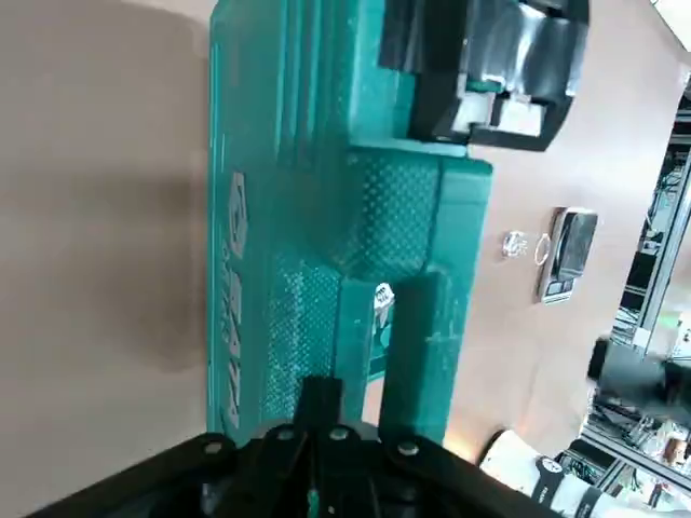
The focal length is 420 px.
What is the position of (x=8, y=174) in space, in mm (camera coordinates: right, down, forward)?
(-211, -57, 258)

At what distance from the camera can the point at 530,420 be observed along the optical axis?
995 millimetres

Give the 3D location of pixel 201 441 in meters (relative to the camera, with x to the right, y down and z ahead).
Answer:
(-0.036, 0.044, 0.104)

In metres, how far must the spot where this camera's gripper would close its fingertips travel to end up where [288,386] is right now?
0.017

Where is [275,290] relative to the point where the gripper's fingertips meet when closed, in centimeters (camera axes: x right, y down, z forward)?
(-2.0, -4.0, 1.2)

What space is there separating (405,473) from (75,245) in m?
0.289

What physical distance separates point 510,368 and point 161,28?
0.802 metres

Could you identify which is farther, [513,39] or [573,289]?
[573,289]

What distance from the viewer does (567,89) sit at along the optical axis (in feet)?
0.461

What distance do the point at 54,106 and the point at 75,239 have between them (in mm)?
87

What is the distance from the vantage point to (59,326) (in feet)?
0.975

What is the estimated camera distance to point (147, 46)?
0.950ft

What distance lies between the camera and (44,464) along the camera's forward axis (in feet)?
1.031

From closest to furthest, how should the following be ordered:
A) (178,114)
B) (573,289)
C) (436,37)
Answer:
(436,37), (178,114), (573,289)

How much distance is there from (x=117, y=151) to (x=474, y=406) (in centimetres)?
71.3

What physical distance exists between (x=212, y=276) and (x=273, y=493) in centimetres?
28.4

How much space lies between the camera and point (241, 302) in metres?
0.212

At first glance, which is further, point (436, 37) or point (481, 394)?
point (481, 394)

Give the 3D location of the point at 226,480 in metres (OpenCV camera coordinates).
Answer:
(-0.024, 0.043, 0.082)

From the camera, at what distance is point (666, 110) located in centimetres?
106.3

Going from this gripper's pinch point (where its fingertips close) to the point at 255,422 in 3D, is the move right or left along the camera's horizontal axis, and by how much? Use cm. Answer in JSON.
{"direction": "left", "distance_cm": 3.1}

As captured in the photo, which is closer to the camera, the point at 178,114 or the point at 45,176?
the point at 45,176

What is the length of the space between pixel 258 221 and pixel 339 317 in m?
0.063

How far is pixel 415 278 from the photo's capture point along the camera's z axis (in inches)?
5.42

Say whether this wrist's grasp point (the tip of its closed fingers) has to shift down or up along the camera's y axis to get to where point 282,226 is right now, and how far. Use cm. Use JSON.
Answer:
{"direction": "up", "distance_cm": 6.6}

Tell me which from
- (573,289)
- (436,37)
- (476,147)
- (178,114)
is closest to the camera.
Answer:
(436,37)

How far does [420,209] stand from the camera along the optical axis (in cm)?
12.7
